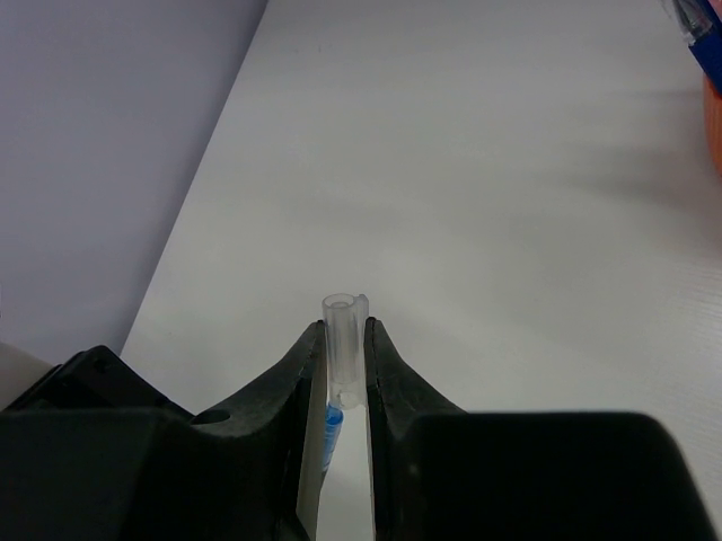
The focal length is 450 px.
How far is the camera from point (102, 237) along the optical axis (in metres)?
0.63

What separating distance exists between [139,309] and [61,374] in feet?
1.71

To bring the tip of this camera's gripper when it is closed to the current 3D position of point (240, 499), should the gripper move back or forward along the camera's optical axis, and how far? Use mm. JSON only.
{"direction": "back", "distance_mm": 96}

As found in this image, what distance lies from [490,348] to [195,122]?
1.914ft

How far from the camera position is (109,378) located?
0.663 ft

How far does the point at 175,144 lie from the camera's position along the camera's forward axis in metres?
0.68

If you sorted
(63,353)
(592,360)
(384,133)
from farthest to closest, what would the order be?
(63,353) > (384,133) > (592,360)

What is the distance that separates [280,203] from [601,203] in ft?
1.15

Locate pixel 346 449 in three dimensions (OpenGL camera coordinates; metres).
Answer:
(-0.014, -0.151, -0.382)

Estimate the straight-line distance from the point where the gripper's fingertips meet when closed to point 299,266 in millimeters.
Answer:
343

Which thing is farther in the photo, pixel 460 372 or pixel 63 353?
pixel 63 353

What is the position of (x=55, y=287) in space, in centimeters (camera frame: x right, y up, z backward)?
(-42.1, -1.9, -60.4)

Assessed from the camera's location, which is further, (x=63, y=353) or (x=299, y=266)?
(x=63, y=353)

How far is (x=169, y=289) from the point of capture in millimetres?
636

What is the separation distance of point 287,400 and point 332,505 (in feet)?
1.11

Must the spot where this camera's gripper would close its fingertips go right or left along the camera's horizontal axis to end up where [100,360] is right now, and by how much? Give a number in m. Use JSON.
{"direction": "left", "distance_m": 0.116}

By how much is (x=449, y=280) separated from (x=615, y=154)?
0.500 ft

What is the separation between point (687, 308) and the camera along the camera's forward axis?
0.27m

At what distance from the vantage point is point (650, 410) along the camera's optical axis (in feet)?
0.87

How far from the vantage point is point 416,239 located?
40.3 cm

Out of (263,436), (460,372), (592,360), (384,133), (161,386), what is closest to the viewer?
(263,436)

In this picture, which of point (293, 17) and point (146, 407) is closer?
point (146, 407)

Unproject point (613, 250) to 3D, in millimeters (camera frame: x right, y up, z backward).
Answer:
(170, 16, -302)

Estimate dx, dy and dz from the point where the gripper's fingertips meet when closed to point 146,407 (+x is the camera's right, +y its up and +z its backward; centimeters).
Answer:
(-9.6, -4.3, -5.7)

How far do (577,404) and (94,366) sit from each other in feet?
0.92

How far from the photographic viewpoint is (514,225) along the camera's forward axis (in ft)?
1.15

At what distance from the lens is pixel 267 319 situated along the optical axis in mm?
491
